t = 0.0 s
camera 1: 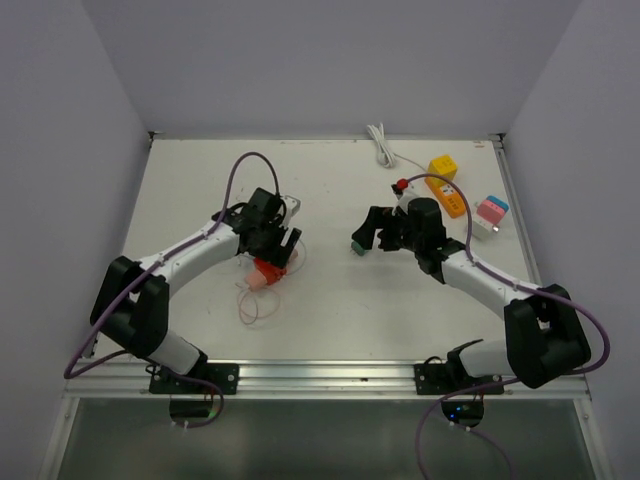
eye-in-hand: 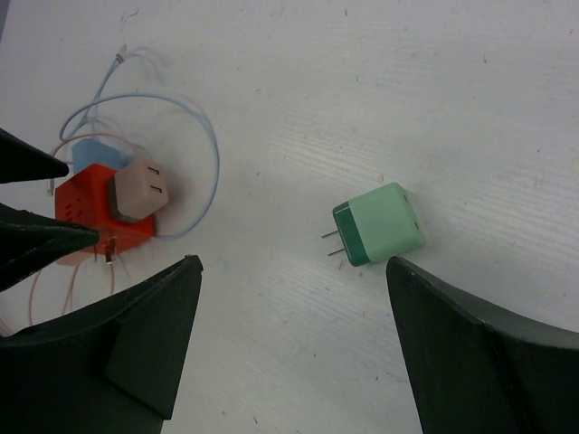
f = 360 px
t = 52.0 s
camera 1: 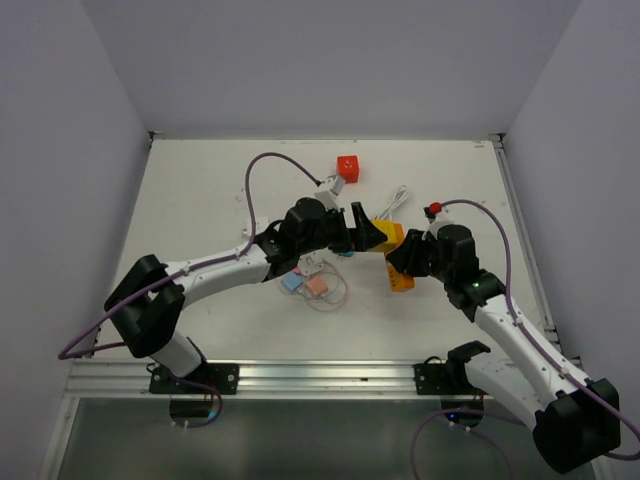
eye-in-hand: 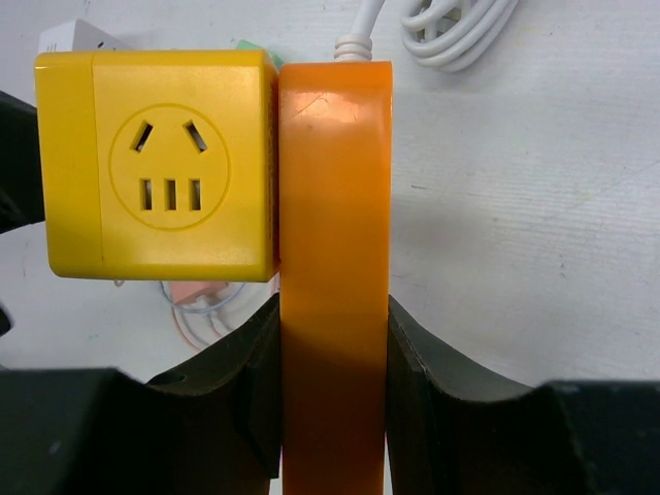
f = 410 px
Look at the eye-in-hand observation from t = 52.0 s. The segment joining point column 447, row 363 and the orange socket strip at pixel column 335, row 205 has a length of 5 centimetres.
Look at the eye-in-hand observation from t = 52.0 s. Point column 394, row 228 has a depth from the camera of 27 centimetres.
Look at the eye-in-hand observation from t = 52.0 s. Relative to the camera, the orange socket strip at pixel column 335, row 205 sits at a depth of 11 centimetres.
